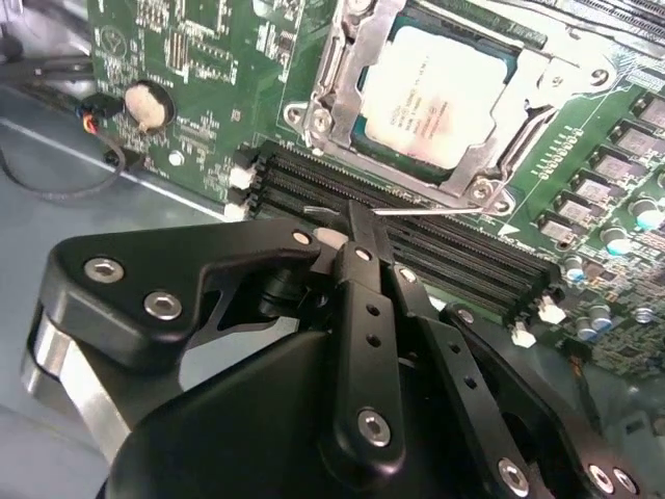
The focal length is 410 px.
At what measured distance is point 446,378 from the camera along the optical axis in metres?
0.09

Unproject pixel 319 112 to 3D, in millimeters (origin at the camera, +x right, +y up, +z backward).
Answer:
(-5, 53, -163)

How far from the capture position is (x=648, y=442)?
16.4cm

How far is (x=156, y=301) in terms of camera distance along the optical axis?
7.2cm

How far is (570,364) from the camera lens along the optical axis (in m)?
0.21

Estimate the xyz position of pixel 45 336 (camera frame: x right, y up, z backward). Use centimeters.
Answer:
(-5.1, -1.6, -7.3)

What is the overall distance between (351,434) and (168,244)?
0.05 m

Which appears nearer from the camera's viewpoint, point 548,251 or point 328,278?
point 328,278

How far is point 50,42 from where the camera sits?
0.20m

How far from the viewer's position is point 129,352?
68mm

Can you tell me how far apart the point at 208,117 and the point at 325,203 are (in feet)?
0.22

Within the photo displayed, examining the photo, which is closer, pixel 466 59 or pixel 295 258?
pixel 295 258

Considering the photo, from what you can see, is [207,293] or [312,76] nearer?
[207,293]

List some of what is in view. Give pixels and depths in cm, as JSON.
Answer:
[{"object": "thin latch lever", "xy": [436, 211], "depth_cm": 18.1}, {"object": "cpu", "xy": [436, 96], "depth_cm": 14.4}]

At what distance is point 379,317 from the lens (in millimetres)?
95

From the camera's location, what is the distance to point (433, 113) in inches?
5.85

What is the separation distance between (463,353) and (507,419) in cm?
2.3

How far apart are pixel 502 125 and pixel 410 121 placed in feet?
0.11
